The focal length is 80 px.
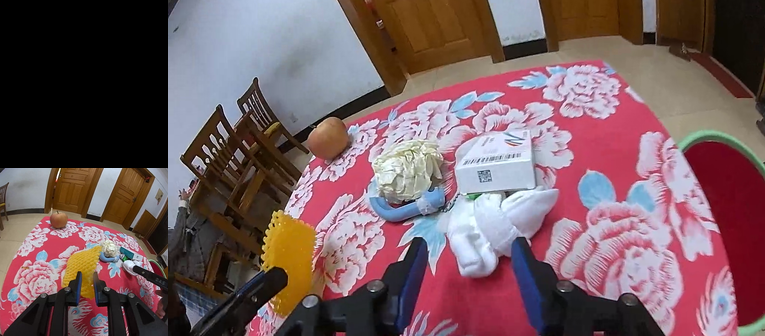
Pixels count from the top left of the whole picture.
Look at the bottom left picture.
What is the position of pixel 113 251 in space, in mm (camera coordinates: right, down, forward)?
(84, -2, 218)

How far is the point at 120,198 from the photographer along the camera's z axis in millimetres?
1572

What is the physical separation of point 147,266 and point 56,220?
0.434 m

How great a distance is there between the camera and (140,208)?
4.954 ft

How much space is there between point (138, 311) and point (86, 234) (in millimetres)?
296

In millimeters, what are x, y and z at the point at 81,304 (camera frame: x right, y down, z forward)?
(-7, 107, 136)

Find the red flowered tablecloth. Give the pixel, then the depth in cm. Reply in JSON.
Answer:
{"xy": [40, 248], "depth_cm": 20.6}

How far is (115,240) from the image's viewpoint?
0.343 metres

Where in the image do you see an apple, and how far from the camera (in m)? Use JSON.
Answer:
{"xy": [59, 220], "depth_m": 0.258}

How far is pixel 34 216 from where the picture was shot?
1363 mm

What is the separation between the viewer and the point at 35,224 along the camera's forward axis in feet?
3.893

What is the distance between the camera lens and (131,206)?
1729 millimetres

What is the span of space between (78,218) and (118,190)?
1271 mm

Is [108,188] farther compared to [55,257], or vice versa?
[108,188]

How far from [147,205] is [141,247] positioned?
4.247 feet

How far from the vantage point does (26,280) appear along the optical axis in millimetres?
134

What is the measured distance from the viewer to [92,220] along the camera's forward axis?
1.757 m

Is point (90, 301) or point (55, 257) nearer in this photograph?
point (90, 301)

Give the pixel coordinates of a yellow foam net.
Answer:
(81, 261)

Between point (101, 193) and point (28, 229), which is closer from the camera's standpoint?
point (28, 229)
